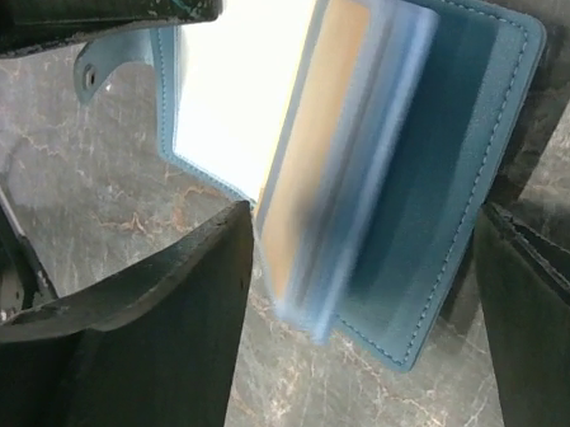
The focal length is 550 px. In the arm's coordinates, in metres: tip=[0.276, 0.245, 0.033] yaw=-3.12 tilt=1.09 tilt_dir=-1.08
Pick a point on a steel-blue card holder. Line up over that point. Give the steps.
Steel-blue card holder: at (480, 65)
Where the gripper would land: (361, 210)
Gap right in the picture ≈ 0.029 m
Gap up in the picture ≈ 0.037 m
Picture right, in the arm's axes = (cos(yaw), sin(yaw)) = (cos(-3.12), sin(-3.12)) = (-1.000, -0.022)
Picture up, in the arm's axes = (-sin(yaw), cos(yaw)) = (0.022, -1.000)
Move = gap right × picture right + gap up × picture up = 0.029 × (-1.000, -0.022) + 0.037 × (0.022, -1.000) = (-0.028, -0.038) m
Target = tip + move = (0.276, 0.245) + (-0.028, -0.038) = (0.248, 0.207) m
Distance to move = √((-0.028)² + (-0.038)²) = 0.047 m
Lined up before moving (within 0.02 m)? 0.047 ≥ 0.02, so no
